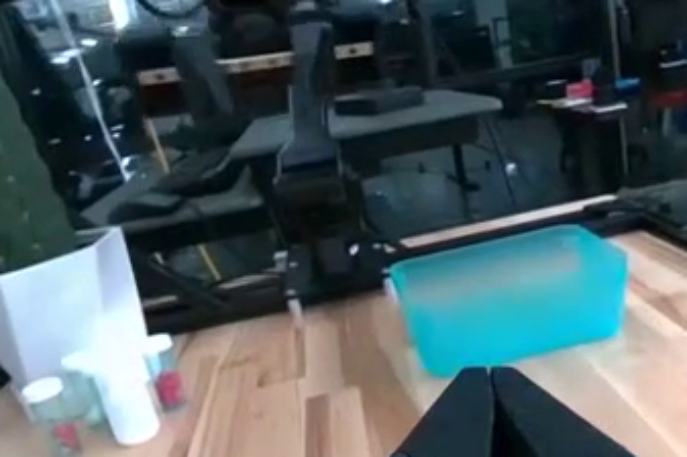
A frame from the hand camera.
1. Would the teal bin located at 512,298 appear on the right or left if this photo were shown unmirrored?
Right
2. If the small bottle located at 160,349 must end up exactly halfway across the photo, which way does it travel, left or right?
Right
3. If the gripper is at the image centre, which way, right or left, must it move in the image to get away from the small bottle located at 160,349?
Right
